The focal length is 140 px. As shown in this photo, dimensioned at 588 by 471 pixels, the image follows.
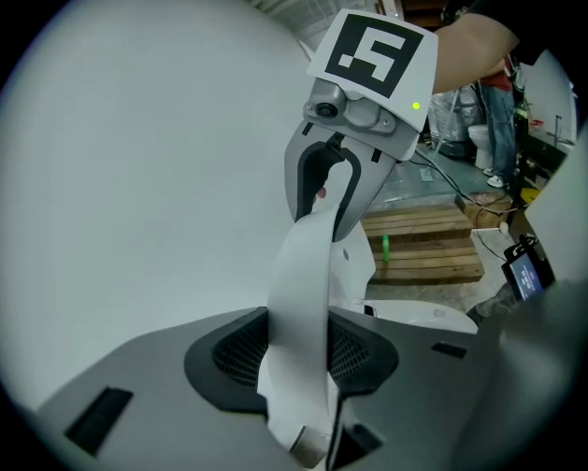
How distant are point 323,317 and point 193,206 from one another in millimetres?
275

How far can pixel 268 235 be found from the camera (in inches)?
13.87

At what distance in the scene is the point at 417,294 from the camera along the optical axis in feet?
2.550

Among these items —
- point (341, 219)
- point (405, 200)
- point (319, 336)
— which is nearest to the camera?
point (319, 336)

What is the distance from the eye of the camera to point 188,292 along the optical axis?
0.679 feet

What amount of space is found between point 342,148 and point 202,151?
0.935 ft

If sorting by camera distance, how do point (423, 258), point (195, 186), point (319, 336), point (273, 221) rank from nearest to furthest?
point (319, 336) → point (195, 186) → point (273, 221) → point (423, 258)

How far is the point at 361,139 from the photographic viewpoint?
0.097 metres

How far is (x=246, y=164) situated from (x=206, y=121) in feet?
0.463

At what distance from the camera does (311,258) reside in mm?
107

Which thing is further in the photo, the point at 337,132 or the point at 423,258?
the point at 423,258

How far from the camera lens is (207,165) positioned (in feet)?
0.826

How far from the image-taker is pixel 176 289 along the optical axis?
193 millimetres

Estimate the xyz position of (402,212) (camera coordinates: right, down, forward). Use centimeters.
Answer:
(100.7, -21.4, 112.4)

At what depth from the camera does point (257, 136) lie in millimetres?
363

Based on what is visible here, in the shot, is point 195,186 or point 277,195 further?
point 277,195

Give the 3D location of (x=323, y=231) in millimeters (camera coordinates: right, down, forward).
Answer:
(25, -3, 115)

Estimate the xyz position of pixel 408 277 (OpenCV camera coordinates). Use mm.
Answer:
(817, 295, 826)

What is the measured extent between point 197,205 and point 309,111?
0.799 ft

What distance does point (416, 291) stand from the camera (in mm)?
798

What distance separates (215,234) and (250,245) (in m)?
0.081

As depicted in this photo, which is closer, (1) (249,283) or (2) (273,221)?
(1) (249,283)

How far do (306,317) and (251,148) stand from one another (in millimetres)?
409
